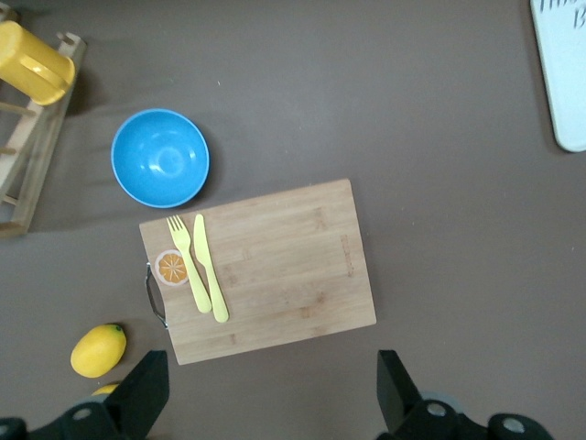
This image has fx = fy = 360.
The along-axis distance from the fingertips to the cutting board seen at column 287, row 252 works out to 387 mm.
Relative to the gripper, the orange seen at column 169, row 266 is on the left.
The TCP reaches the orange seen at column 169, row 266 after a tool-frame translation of 184 mm left, 36 mm down and 379 mm forward.
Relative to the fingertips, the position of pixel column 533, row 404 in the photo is lower.
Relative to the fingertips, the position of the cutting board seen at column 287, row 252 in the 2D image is higher.
